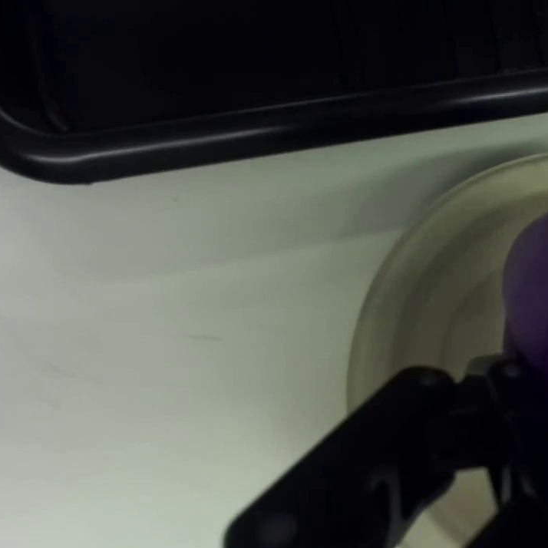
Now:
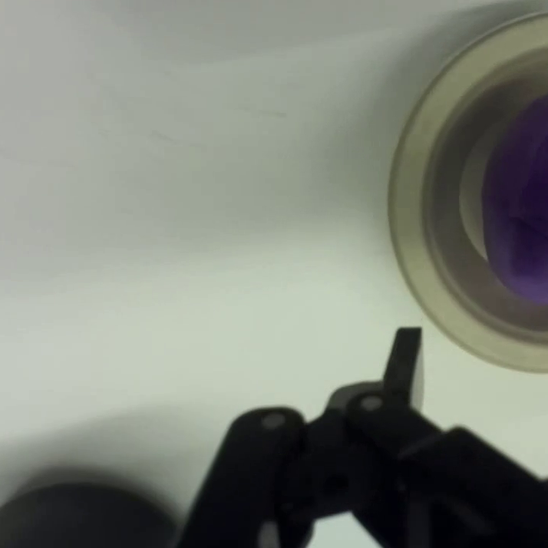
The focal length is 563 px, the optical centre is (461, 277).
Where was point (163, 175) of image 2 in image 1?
[54, 420]
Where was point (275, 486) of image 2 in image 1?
on the gripper
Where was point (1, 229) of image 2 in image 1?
out of view
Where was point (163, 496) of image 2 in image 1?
out of view
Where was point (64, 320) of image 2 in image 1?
out of view
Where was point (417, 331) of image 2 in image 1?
on the gripper
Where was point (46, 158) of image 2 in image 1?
out of view
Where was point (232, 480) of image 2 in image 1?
on the gripper
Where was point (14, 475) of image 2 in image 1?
out of view
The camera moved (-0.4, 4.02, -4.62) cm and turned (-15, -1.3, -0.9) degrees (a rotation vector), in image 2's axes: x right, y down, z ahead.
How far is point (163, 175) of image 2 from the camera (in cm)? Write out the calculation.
In image 1: (54, 420)
Lens distortion: small
Corrected for the turn = (54, 420) rotated by (15, 1.3, 0.9) degrees = (84, 263)
Parallax in y = 263 - 175 = 88 px
Pixels from centre = 263 - 277 = -14 px
Depth = (focal length × move down - pixels from centre × move ahead) / parallax = (563 × 4.02 - (-14) × (-4.62)) / 88 = (2263.26 - 64.68) / 88 = 2198.58 / 88 = 25.0 cm
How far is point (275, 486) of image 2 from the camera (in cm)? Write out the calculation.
In image 1: it moves with the camera, so can't triangulate
Depth by eye ≈ 9.2 cm
